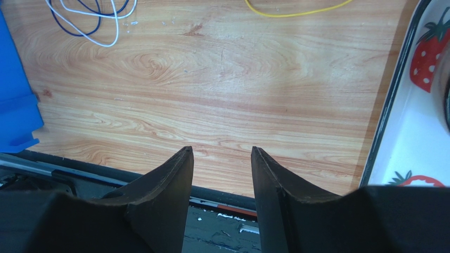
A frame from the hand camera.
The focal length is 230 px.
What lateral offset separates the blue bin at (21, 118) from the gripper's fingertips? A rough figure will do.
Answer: left by 30 cm
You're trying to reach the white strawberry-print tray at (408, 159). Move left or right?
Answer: right
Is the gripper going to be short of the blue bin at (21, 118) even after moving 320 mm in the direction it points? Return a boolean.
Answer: false
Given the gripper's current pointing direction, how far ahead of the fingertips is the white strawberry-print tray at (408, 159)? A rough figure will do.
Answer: ~3 cm
